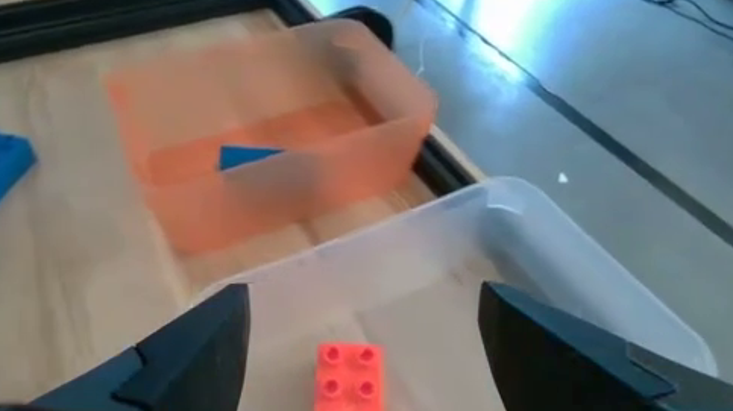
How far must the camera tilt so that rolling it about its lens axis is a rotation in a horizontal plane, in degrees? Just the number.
42

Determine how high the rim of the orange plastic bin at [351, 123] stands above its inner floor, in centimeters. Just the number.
6.0

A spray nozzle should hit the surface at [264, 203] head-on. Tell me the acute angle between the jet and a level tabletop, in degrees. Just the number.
3

